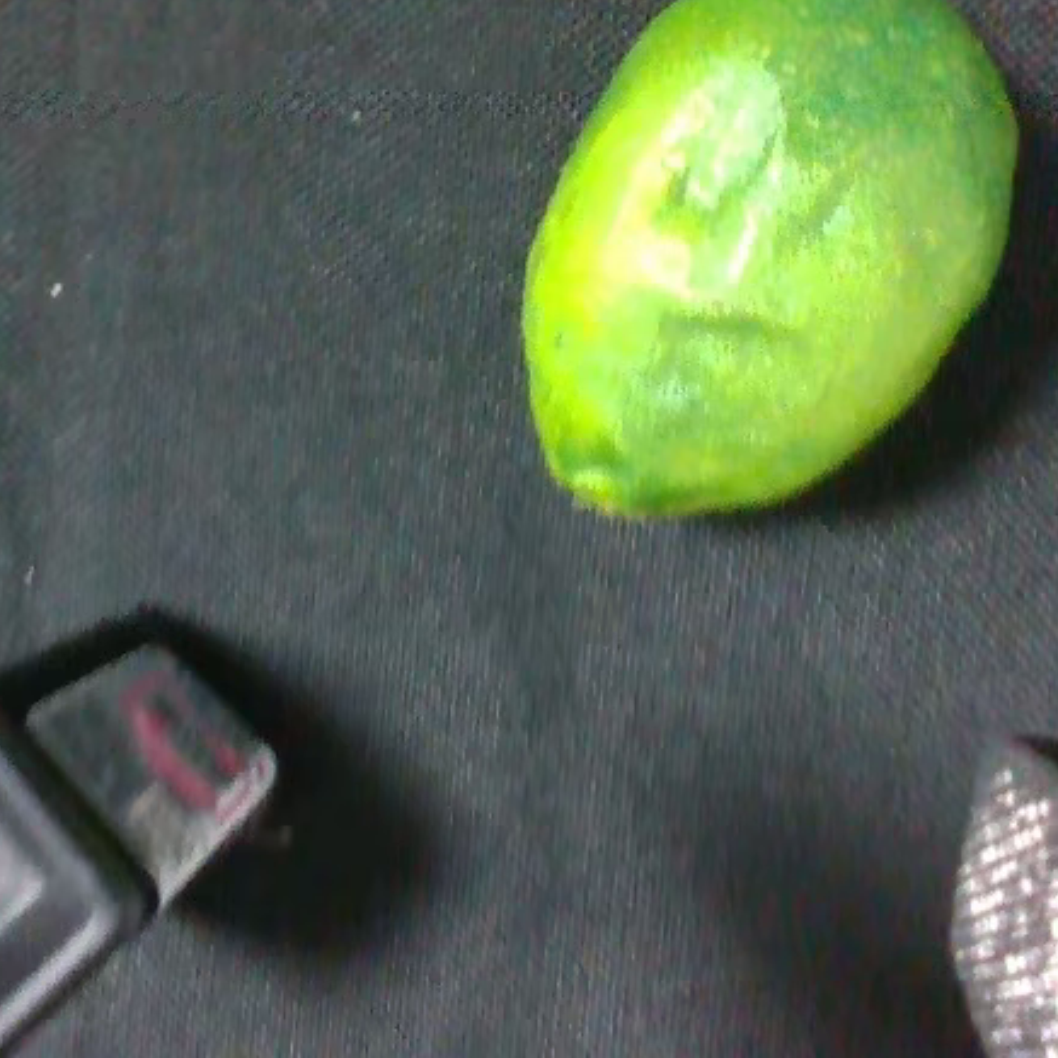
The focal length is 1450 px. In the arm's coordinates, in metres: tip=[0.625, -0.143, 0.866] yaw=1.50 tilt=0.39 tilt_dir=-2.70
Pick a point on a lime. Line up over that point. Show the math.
Lime: at (773, 236)
Where the gripper would land: (530, 617)
Gap right in the image ≈ 0.035 m
Gap up in the image ≈ 0.059 m
Image right, in the arm's axes = (cos(yaw), sin(yaw)) = (cos(1.50), sin(1.50)) = (0.071, 0.997)
Image up, in the arm's axes = (-sin(yaw), cos(yaw)) = (-0.997, 0.071)
Move = gap right × image right + gap up × image up = 0.035 × (0.071, 0.997) + 0.059 × (-0.997, 0.071) = (-0.056, 0.039) m
Goal = tip + move = (0.625, -0.143) + (-0.056, 0.039) = (0.569, -0.104) m
Length of the move = √((-0.056)² + 0.039²) = 0.068 m
Lined up before moving (within 0.02 m)? 0.068 ≥ 0.02, so no
